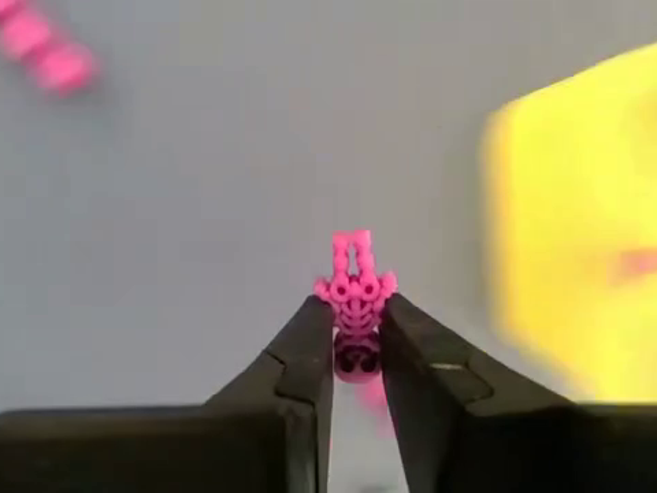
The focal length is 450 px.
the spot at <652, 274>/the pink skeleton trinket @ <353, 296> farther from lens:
the spot at <652, 274>
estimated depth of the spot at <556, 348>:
20.7 cm
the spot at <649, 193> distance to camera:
22.7 cm
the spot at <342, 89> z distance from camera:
16.8 cm
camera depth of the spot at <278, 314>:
17.3 cm
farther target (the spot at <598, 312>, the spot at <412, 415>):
the spot at <598, 312>
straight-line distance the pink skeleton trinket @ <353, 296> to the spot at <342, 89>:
9.8 cm
